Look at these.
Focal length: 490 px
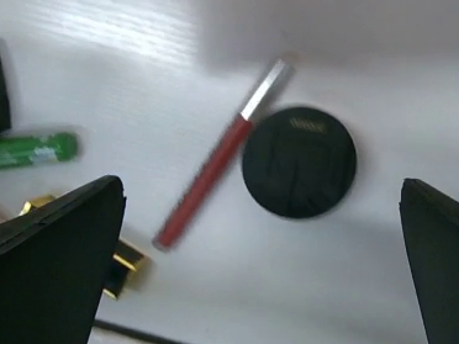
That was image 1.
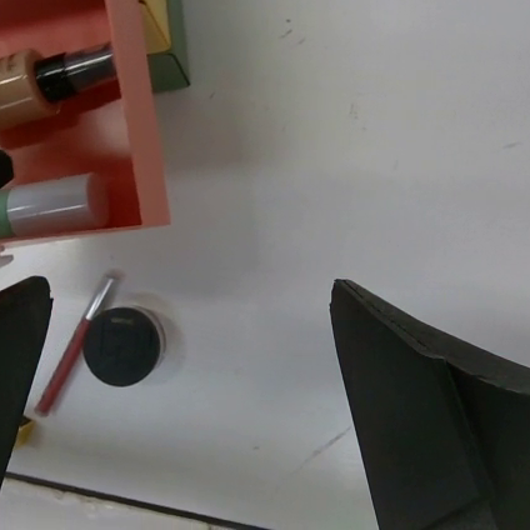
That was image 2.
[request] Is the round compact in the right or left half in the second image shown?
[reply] Left.
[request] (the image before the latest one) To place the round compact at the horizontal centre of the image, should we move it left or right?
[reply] Left.
